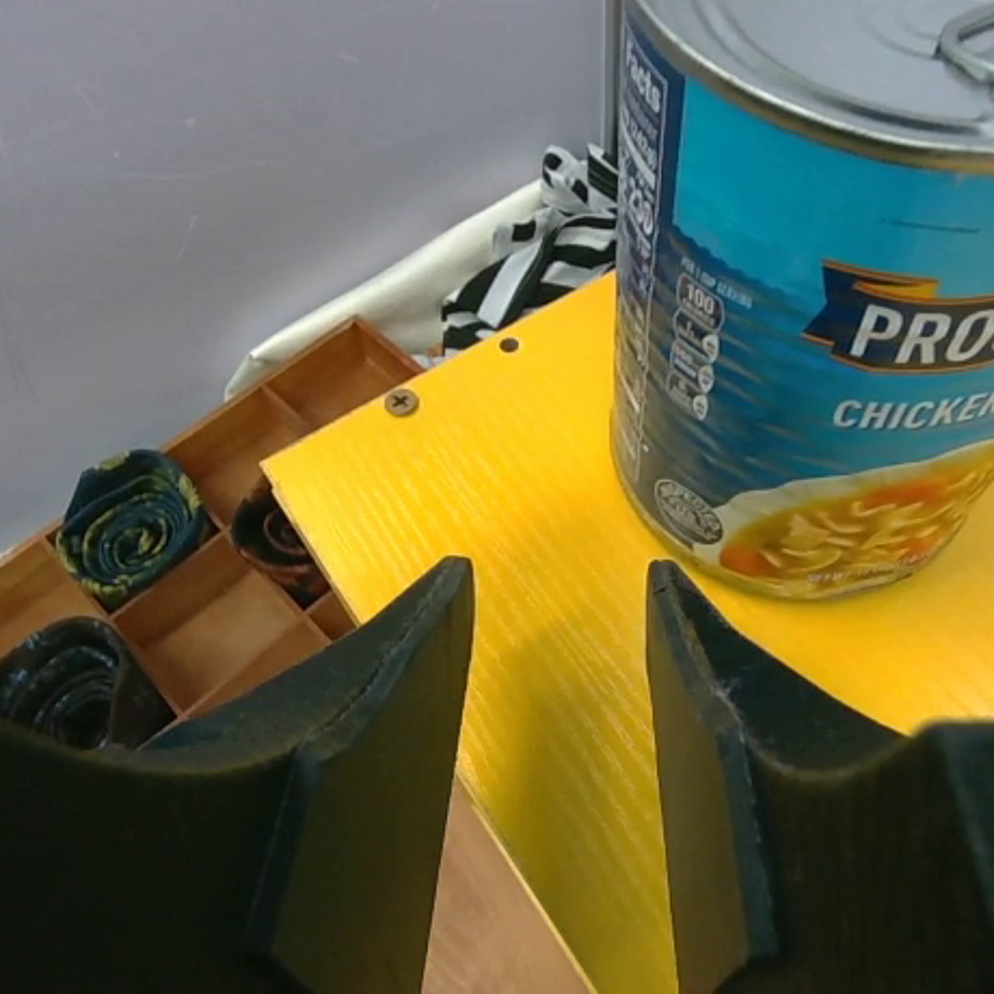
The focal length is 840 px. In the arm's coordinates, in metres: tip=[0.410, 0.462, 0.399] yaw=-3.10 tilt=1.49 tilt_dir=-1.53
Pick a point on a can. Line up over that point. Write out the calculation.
Can: at (906, 171)
Going straight down, the gripper lands at: (562, 648)
Gap right in the image ~ 0.040 m
Gap up in the image ~ 0.007 m
Image right, in the arm's axes = (cos(yaw), sin(yaw)) = (cos(-3.10), sin(-3.10)) = (-0.999, -0.042)
Image up, in the arm's axes = (-sin(yaw), cos(yaw)) = (0.042, -0.999)
Move = gap right * image right + gap up * image up = 0.040 * (-0.999, -0.042) + 0.007 * (0.042, -0.999) = (-0.040, -0.009) m
Target = tip + move = (0.410, 0.462) + (-0.040, -0.009) = (0.370, 0.453) m
Distance to move = sqrt((-0.040)**2 + (-0.009)**2) = 0.041 m
Lined up already (within 0.02 m)? 0.041 >= 0.02, so no
